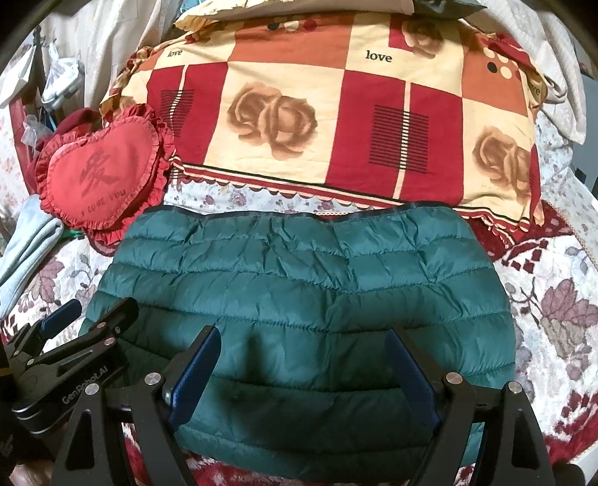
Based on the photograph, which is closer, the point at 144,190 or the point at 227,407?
the point at 227,407

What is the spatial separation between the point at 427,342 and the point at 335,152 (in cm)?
38.7

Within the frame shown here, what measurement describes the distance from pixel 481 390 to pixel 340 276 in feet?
0.499

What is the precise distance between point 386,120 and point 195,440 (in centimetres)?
54.8

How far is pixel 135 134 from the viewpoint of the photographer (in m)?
0.468

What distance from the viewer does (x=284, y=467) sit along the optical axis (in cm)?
9.7

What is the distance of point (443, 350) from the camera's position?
132mm

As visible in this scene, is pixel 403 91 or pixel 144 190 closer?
pixel 403 91

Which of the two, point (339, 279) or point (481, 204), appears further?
point (481, 204)

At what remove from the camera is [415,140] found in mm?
407

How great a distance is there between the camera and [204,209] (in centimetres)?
51.3

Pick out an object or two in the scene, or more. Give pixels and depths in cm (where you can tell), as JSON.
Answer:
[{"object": "dark green quilted puffer jacket", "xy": [305, 285], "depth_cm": 18.4}, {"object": "floral bedspread", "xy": [559, 308]}]

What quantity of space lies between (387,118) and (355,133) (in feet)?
0.260

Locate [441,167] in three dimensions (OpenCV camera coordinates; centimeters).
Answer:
(28.4, -15.9, 40.0)

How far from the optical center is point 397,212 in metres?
0.244

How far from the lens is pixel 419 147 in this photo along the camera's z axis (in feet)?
1.335

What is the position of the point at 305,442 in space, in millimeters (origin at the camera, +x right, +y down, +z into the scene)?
(4, 117, 104)

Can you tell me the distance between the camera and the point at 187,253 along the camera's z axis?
22.3 cm
